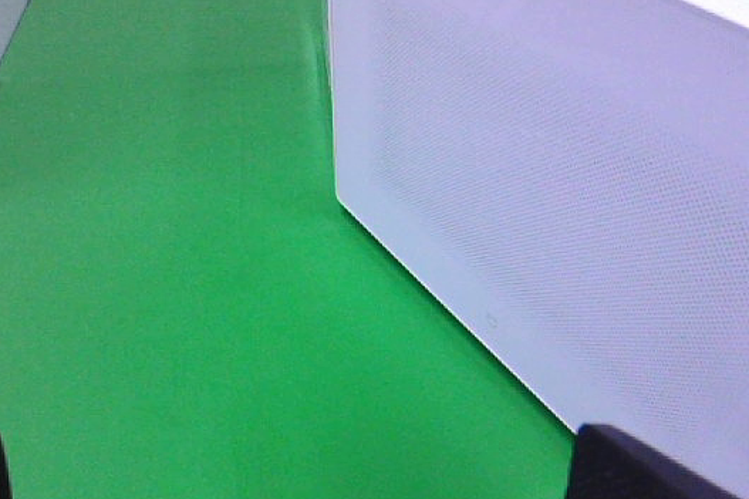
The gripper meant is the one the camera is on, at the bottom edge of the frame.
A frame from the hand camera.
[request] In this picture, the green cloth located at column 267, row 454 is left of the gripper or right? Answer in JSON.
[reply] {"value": "left"}
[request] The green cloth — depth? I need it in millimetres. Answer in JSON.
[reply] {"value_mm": 423}
